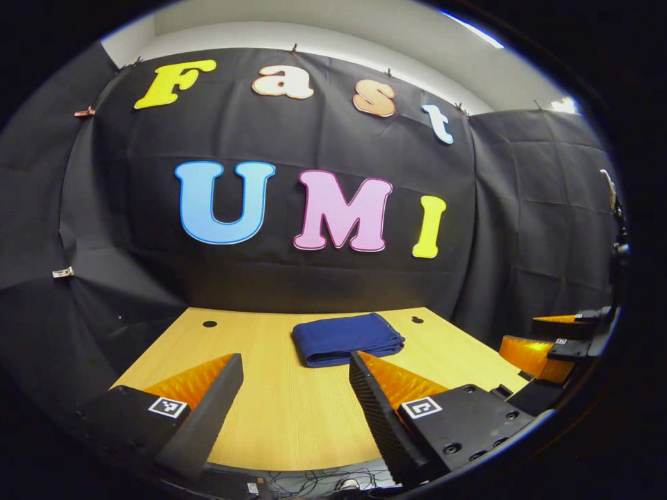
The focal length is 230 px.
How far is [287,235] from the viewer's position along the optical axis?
76.7cm

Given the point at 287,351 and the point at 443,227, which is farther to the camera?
the point at 443,227

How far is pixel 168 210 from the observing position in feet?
1.96

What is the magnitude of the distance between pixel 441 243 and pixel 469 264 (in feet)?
0.91

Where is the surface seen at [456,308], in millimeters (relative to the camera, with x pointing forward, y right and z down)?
(1130, 735, 378)

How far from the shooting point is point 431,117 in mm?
869

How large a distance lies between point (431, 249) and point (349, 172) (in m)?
0.54

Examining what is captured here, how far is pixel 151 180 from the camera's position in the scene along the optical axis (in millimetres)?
544

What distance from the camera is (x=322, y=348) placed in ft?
1.95

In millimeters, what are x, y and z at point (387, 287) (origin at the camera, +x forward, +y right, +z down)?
(970, 246, 190)

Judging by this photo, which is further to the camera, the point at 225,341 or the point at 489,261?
the point at 489,261

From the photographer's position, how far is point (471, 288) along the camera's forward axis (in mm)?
1054

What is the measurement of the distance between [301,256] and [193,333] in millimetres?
514

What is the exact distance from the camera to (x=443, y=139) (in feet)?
2.99

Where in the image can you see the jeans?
(345, 338)

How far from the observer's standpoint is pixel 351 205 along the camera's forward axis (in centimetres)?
81.1

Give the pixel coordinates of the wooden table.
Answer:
[270, 424]

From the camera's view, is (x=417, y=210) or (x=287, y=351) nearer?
(x=287, y=351)

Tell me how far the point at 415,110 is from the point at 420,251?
0.79 metres
